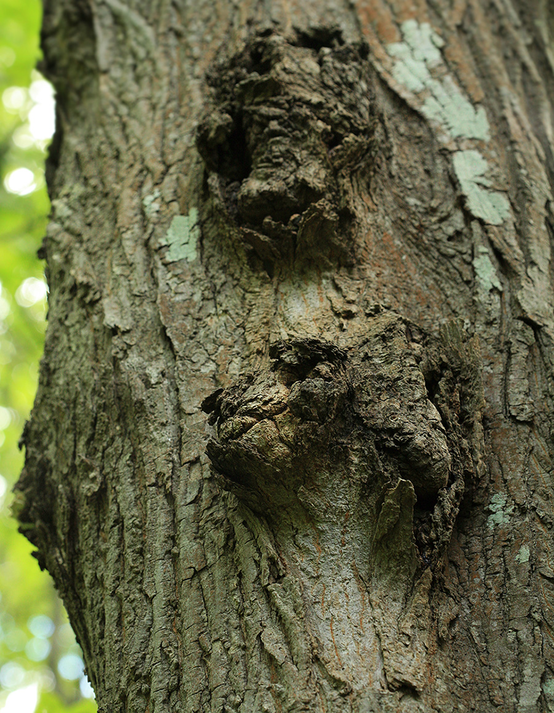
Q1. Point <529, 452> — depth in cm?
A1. 43.7 centimeters.

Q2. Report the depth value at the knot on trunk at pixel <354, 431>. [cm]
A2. 41.4 centimeters.

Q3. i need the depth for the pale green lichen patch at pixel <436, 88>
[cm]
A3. 56.7 centimeters.

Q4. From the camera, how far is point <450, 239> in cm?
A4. 50.7 centimeters.

